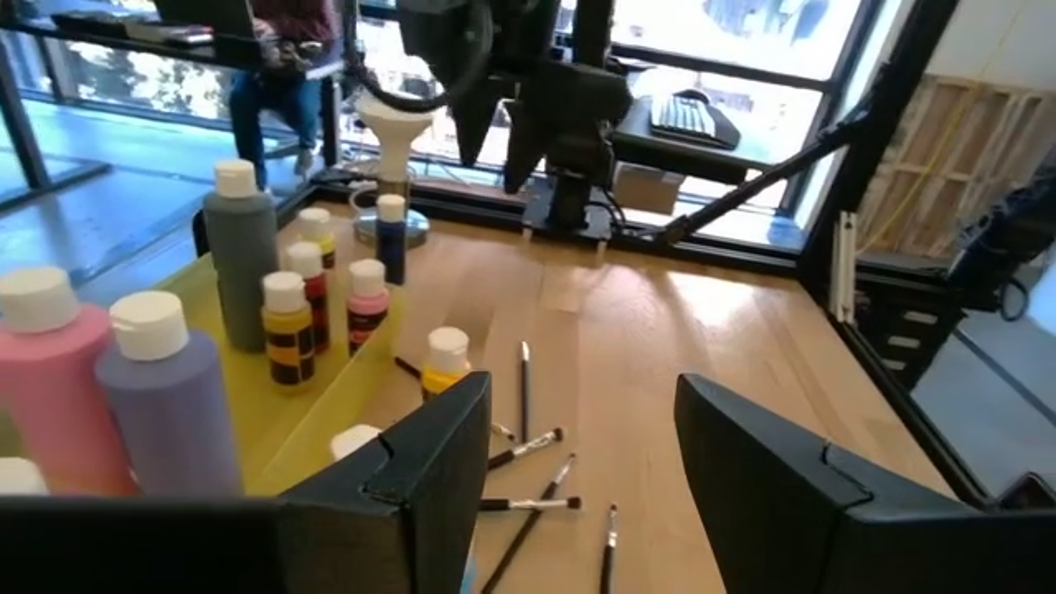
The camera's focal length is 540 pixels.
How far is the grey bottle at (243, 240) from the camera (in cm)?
45.8
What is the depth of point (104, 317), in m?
0.268
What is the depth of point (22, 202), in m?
2.263
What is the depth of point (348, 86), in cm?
217.5
